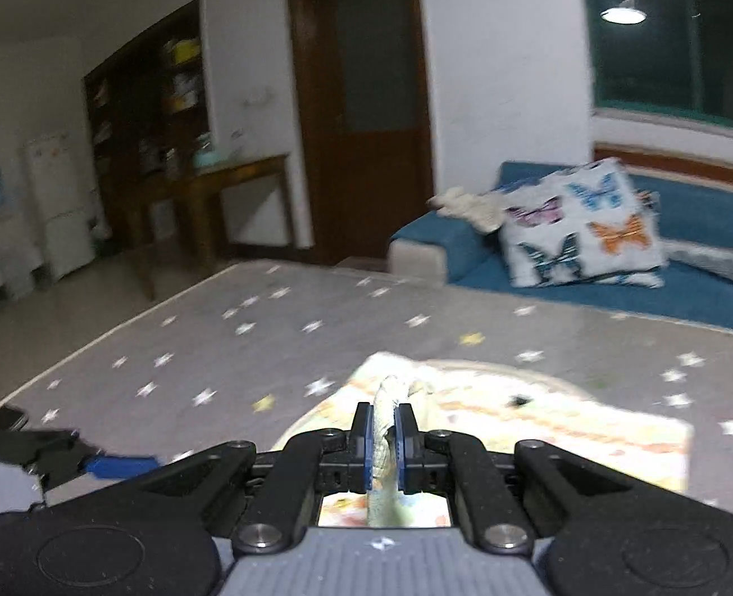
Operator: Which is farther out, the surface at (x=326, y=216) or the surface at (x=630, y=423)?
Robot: the surface at (x=326, y=216)
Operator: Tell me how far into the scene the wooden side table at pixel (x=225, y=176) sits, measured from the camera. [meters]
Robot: 2.1 m
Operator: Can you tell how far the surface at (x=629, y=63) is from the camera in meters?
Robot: 1.8 m
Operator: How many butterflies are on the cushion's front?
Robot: Four
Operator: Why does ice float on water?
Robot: Ice is less dense than liquid water.
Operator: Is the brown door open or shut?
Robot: Shut
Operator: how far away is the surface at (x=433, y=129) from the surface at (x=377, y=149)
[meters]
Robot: 0.5 m
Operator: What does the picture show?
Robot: A black gripper holds up part of a pale patterned cloth on a grey star-print surface, with a blue sofa, a butterfly cushion and a brown door behind.
